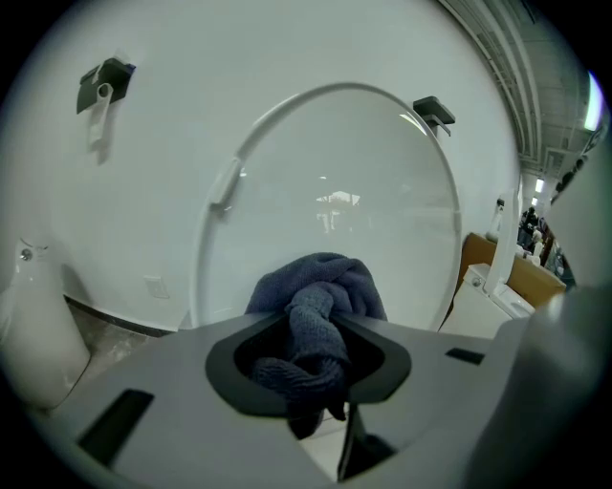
Give me the depth of the spot at [308, 300]. (Unit: cm) Use a full sentence.
Answer: Measured from the camera, the spot at [308, 300] is 9.4 centimetres away.
Calculate the distance from the spot at [313, 308] to the spot at [430, 322]. (Unit: cm) Use a full sentence.
Answer: The distance of the spot at [313, 308] from the spot at [430, 322] is about 28.0 centimetres.
Could you tell me how far apart the spot at [214, 134] and the spot at [222, 130] really are (cm)? Use a full sentence.
Answer: distance from the spot at [214, 134] to the spot at [222, 130] is roughly 1.4 centimetres
